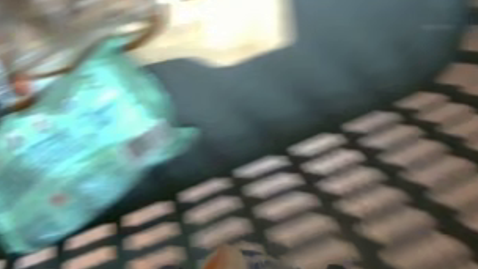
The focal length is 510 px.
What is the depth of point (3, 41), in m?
0.26
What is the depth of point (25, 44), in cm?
26.6
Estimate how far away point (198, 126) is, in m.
0.32
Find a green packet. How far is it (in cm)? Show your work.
Location: (68, 153)
Edge pixels: (33, 108), (108, 205)
Apparent size = sqrt((108 - 33)^2 + (205 - 108)^2) = 123 px
Physical size: about 7.1 cm
Depth = focal length * physical size / apparent size = 510 * 7.1 / 123 = 29.4 cm
